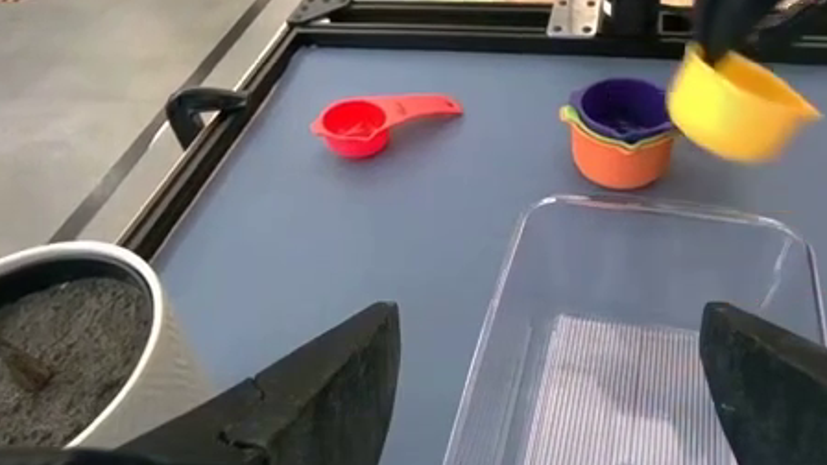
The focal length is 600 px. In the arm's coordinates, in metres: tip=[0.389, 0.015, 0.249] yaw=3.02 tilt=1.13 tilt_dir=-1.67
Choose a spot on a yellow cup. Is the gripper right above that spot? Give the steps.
Yellow cup: at (741, 113)
Going straight down, the gripper lands: below the image
Error right in the image ≈ 0.106 m
Error up in the image ≈ 0.183 m
Image right, in the arm's axes = (cos(yaw), sin(yaw)) = (cos(3.02), sin(3.02)) = (-0.993, 0.121)
Image up, in the arm's axes = (-sin(yaw), cos(yaw)) = (-0.121, -0.993)
Move = error right × image right + error up × image up = 0.106 × (-0.993, 0.121) + 0.183 × (-0.121, -0.993) = (-0.127, -0.169) m
Target = tip + move = (0.389, 0.015) + (-0.127, -0.169) = (0.262, -0.154) m
Length of the move = √((-0.127)² + (-0.169)²) = 0.211 m
Lined up (within 0.02 m)? 0.211 ≥ 0.02, so no
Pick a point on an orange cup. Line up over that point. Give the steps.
Orange cup: at (623, 165)
Going straight down, the gripper lands: below the image
Error right in the image ≈ 0.071 m
Error up in the image ≈ 0.285 m
Image right, in the arm's axes = (cos(yaw), sin(yaw)) = (cos(3.02), sin(3.02)) = (-0.993, 0.121)
Image up, in the arm's axes = (-sin(yaw), cos(yaw)) = (-0.121, -0.993)
Move = error right × image right + error up × image up = 0.071 × (-0.993, 0.121) + 0.285 × (-0.121, -0.993) = (-0.105, -0.274) m
Target = tip + move = (0.389, 0.015) + (-0.105, -0.274) = (0.284, -0.259) m
Length of the move = √((-0.105)² + (-0.274)²) = 0.293 m
Already lined up (within 0.02 m)? 0.293 ≥ 0.02, so no
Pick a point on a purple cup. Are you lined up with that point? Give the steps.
Purple cup: at (623, 109)
Going straight down, the gripper lands: below the image
Error right in the image ≈ 0.076 m
Error up in the image ≈ 0.332 m
Image right, in the arm's axes = (cos(yaw), sin(yaw)) = (cos(3.02), sin(3.02)) = (-0.993, 0.121)
Image up, in the arm's axes = (-sin(yaw), cos(yaw)) = (-0.121, -0.993)
Move = error right × image right + error up × image up = 0.076 × (-0.993, 0.121) + 0.332 × (-0.121, -0.993) = (-0.116, -0.320) m
Target = tip + move = (0.389, 0.015) + (-0.116, -0.320) = (0.273, -0.305) m
Length of the move = √((-0.116)² + (-0.320)²) = 0.340 m
Lined up (within 0.02 m)? 0.340 ≥ 0.02, so no
